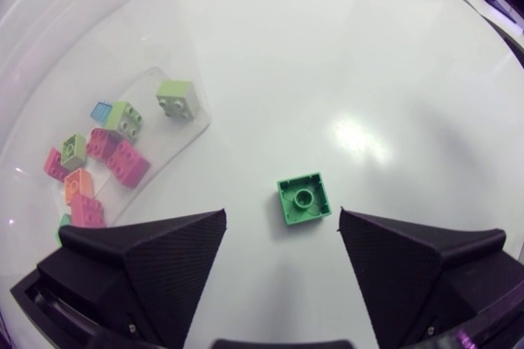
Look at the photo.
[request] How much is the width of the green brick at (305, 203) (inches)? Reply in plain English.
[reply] From the image, the width of the green brick at (305, 203) is estimated at 1.3 inches.
